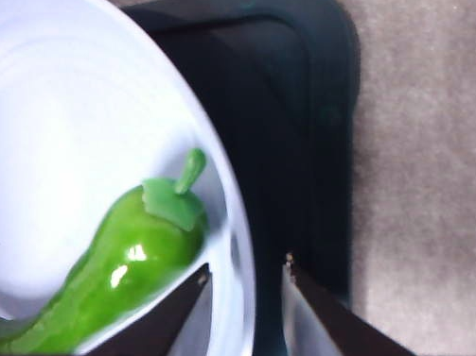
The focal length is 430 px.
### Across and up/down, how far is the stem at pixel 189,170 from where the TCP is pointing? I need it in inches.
0.7 in left, 1.2 in up

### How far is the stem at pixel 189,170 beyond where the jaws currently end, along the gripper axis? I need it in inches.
0.4 in

